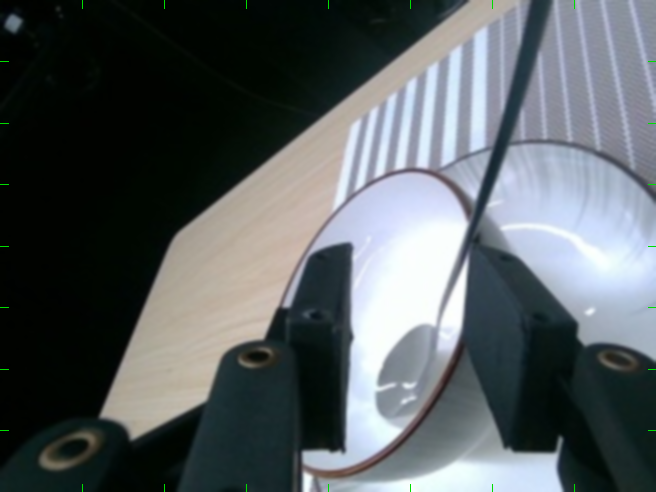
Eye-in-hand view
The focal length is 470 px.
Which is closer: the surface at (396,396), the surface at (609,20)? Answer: The surface at (396,396).
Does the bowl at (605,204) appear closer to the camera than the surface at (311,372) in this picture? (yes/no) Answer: no
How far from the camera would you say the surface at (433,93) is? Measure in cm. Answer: Estimated at 34.2 centimeters.
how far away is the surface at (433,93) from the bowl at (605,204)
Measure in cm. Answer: It's about 20.0 centimeters.
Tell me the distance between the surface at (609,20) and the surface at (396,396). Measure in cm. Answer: Straight line: 22.0 centimeters.
